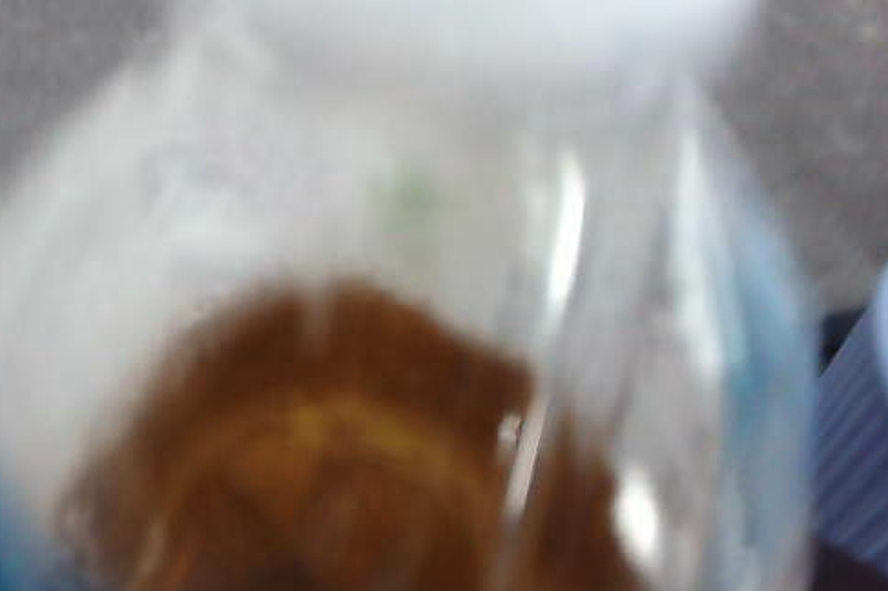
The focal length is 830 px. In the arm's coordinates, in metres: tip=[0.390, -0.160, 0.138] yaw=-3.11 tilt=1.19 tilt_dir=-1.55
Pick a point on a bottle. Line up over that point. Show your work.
Bottle: pixel (389, 334)
Where the gripper would land: (335, 529)
Gap right in the picture ~ 0.023 m
Gap up in the picture ~ 0.117 m
Picture right, in the arm's axes = (cos(yaw), sin(yaw)) = (cos(-3.11), sin(-3.11)) = (-1.000, -0.032)
Picture up, in the arm's axes = (-sin(yaw), cos(yaw)) = (0.032, -1.000)
Move = gap right * picture right + gap up * picture up = 0.023 * (-1.000, -0.032) + 0.117 * (0.032, -1.000) = (-0.019, -0.118) m
Target = tip + move = (0.390, -0.160) + (-0.019, -0.118) = (0.371, -0.278) m
Distance to move = sqrt((-0.019)**2 + (-0.118)**2) = 0.120 m
Lined up already (within 0.02 m)? 0.120 >= 0.02, so no
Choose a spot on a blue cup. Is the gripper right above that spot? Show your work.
Blue cup: pixel (859, 476)
Where the gripper would land: (335, 529)
Gap right in the picture ~ 0.091 m
Gap up in the picture ~ 0.005 m
Picture right, in the arm's axes = (cos(yaw), sin(yaw)) = (cos(-3.11), sin(-3.11)) = (-1.000, -0.032)
Picture up, in the arm's axes = (-sin(yaw), cos(yaw)) = (0.032, -1.000)
Move = gap right * picture right + gap up * picture up = 0.091 * (-1.000, -0.032) + 0.005 * (0.032, -1.000) = (-0.091, -0.008) m
Target = tip + move = (0.390, -0.160) + (-0.091, -0.008) = (0.299, -0.168) m
Distance to move = sqrt((-0.091)**2 + (-0.008)**2) = 0.091 m
Lined up (within 0.02 m)? 0.091 >= 0.02, so no
